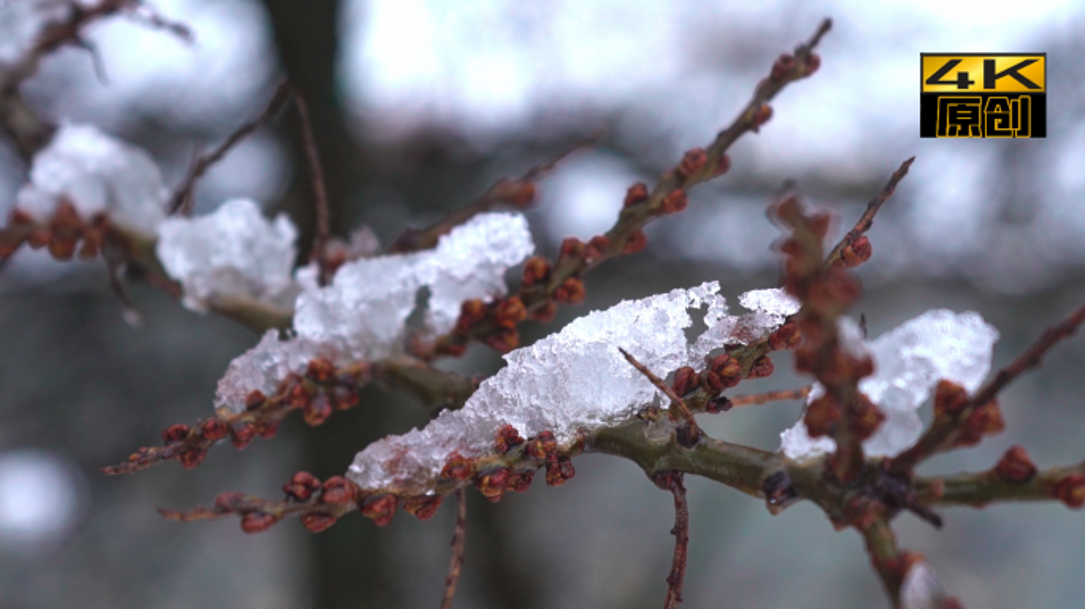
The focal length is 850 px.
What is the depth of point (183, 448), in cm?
10.4
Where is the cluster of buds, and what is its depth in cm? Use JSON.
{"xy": [259, 416], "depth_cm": 11.5}
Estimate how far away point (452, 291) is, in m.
0.135
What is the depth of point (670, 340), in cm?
11.2
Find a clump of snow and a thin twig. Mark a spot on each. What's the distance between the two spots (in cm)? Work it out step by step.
Clump of snow: pixel (551, 387), depth ≈ 11.0 cm
Thin twig: pixel (481, 203), depth ≈ 13.9 cm
Gap in the image plane ≈ 2.9 cm
Depth gap = 13.9 - 11.0 = 2.9 cm
Distance = √(gap in the image plane² + depth gap²) = √(2.9² + 2.9²) = 4.1 cm
